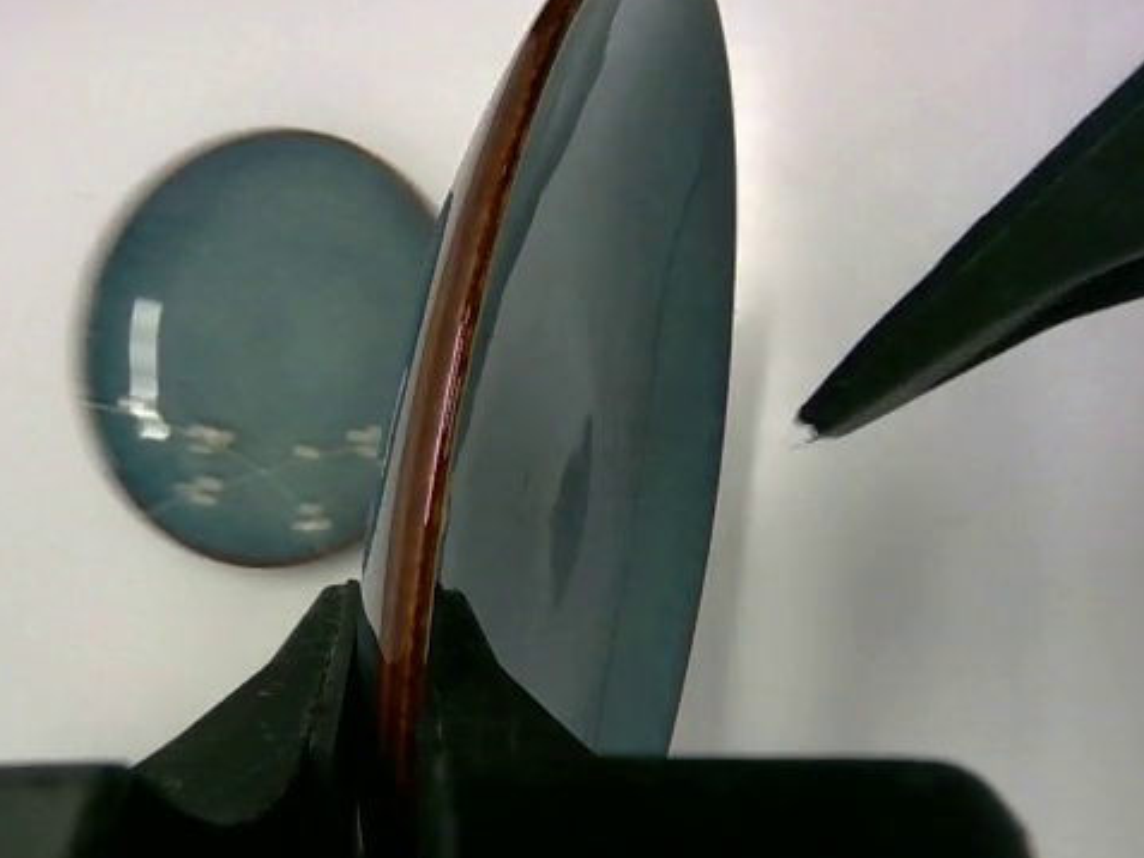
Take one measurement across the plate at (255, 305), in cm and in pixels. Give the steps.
Physical size ≈ 20.9 cm
Edge pixels: (195, 549), (298, 132)
Size in the image = √((298 - 195)² + (549 - 132)²) = 430 px
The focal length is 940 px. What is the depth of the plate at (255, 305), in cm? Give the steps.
Depth = focal length × physical size / size in the image = 940 × 20.9 / 430 = 45.7 cm
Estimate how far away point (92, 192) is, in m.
0.514
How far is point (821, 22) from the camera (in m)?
0.402
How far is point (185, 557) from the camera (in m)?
0.497
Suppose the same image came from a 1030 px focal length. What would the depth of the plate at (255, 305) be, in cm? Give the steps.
Depth = focal length × physical size / size in the image = 1030 × 20.9 / 430 = 50.1 cm
